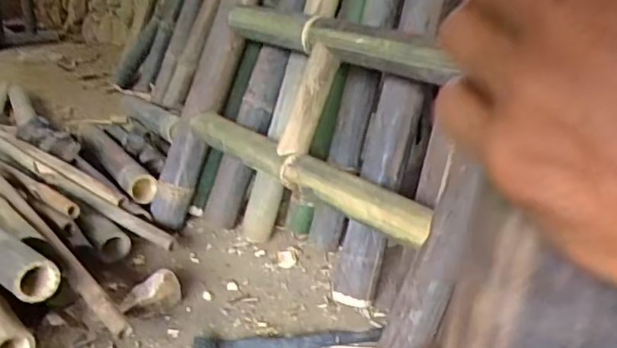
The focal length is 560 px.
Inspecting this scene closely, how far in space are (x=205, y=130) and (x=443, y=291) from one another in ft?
1.843

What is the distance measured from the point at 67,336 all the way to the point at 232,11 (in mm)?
632

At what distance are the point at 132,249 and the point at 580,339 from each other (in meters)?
0.940

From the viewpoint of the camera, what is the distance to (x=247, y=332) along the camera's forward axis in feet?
2.815

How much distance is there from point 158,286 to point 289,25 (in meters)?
0.470

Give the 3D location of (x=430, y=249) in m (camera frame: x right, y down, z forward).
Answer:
(0.146, 0.090, 0.674)

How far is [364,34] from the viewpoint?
32.68 inches

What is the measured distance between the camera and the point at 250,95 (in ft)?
3.725

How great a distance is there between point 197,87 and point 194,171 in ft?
0.778

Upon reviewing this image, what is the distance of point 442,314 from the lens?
0.662m

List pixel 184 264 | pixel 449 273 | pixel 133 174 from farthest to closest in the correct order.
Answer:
1. pixel 133 174
2. pixel 184 264
3. pixel 449 273

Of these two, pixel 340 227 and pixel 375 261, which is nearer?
pixel 375 261

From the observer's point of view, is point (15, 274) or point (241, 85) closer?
point (15, 274)

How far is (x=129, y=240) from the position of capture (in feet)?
3.357

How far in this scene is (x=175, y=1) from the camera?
1.886m

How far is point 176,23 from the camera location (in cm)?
200.2

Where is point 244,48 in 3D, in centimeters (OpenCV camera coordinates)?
(-13.2, -25.7, 115.6)

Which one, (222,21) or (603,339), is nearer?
(603,339)

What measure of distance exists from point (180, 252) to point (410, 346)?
51.3cm

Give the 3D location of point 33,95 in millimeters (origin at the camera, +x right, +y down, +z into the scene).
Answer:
(-1011, -289, 2070)

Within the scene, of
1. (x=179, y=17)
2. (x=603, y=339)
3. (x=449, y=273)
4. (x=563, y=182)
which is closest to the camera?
(x=563, y=182)

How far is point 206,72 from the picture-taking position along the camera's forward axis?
122.3 cm

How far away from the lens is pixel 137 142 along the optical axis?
1.333 m
